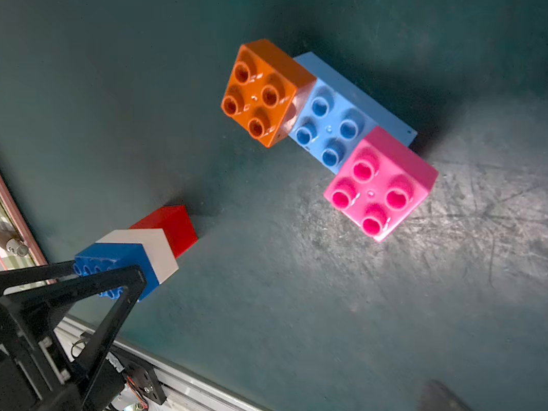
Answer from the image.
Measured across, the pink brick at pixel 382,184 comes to 0.031 meters.
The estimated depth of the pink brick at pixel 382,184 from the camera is 0.140 meters.
